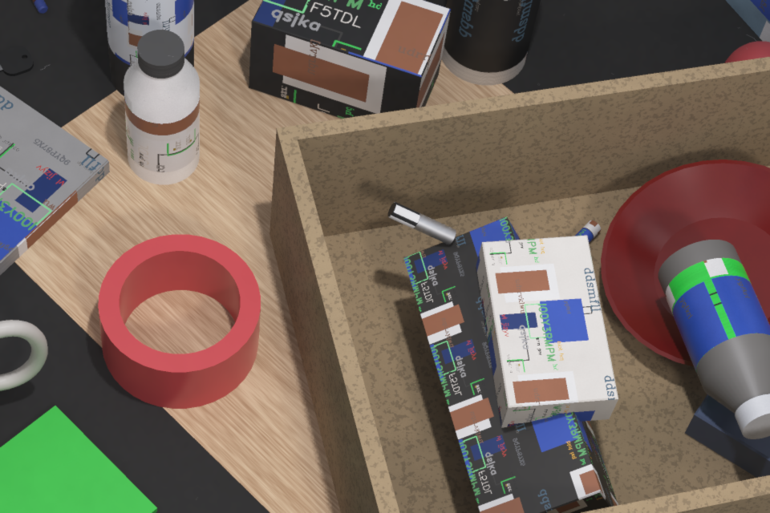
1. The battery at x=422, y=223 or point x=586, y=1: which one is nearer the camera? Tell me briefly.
The battery at x=422, y=223 is the nearer one.
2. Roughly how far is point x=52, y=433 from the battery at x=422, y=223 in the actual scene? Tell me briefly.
Best guess: 26.5 centimetres.
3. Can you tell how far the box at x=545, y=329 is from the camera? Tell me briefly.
It's 103.0 centimetres away.
